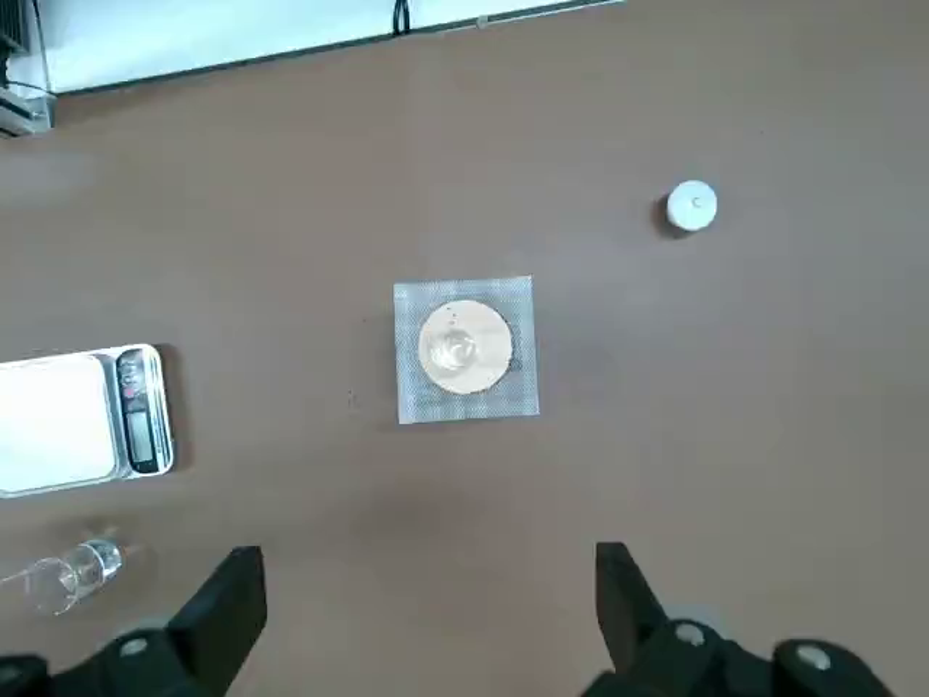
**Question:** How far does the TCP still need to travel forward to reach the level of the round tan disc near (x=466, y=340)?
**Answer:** Around 0.348 metres.

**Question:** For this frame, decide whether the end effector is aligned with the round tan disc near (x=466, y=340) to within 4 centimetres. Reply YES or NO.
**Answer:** YES.

